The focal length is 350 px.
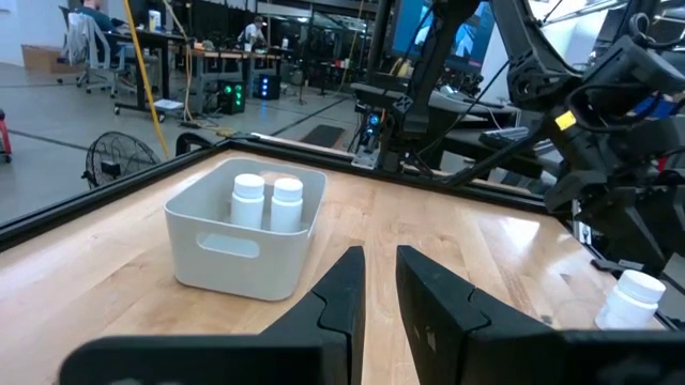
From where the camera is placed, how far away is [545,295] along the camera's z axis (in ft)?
1.433

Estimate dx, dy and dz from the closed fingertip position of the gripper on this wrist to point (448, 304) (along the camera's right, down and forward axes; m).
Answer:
(0.010, 0.002, -0.042)

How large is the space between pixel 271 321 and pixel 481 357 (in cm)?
29.8

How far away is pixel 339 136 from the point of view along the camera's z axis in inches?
138.03

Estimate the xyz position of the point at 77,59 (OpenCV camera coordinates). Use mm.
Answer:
(-2911, -1489, 3725)

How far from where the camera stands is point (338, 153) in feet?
2.751

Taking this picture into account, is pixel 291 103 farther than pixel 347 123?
Yes

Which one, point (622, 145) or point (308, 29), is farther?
point (308, 29)

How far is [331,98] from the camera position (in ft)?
14.578

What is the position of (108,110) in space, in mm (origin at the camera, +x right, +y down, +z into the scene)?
(-2434, -880, 3527)

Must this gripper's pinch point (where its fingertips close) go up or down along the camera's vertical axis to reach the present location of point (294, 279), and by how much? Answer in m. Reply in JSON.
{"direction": "down", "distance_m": 0.066}

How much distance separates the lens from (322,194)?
449 mm

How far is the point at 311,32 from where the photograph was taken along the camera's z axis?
4210 millimetres

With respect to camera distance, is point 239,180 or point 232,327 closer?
point 232,327

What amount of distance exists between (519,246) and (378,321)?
332 millimetres

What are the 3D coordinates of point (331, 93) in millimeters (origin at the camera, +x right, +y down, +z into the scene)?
(-181, -1312, 4424)

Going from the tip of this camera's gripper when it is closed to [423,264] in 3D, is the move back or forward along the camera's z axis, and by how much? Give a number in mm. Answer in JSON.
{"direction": "back", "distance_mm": 20}

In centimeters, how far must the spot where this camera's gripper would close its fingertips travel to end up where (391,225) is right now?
44.9

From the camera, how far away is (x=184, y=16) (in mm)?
3264

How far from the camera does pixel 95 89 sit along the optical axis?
4.136 meters

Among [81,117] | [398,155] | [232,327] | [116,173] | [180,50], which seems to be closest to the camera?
[232,327]

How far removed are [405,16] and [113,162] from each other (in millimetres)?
1420

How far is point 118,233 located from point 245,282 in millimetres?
194

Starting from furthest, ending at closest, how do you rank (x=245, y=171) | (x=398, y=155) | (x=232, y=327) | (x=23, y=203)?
(x=23, y=203) > (x=398, y=155) > (x=245, y=171) > (x=232, y=327)

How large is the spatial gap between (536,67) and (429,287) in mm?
476

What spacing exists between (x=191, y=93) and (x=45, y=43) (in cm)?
180.2

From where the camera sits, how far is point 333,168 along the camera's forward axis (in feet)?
2.519
